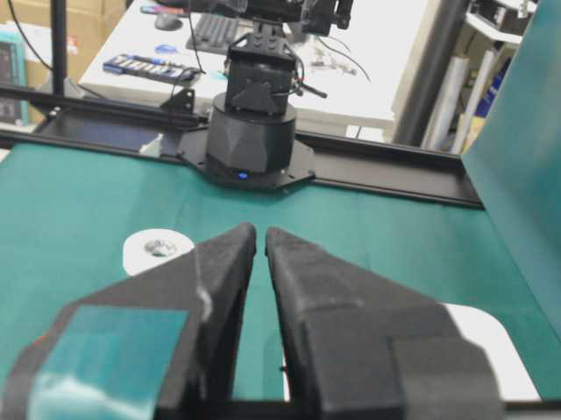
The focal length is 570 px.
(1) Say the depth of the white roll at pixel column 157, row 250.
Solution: I'd say 0.615 m.
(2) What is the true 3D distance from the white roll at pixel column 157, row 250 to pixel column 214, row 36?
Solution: About 1.076 m apart.
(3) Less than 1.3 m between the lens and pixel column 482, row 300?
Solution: yes
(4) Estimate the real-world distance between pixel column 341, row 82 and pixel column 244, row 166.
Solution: That's roughly 0.848 m.
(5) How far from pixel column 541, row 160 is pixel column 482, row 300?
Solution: It's about 0.208 m.
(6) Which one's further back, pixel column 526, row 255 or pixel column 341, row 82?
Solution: Pixel column 341, row 82.
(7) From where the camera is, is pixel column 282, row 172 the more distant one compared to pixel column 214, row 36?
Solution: no
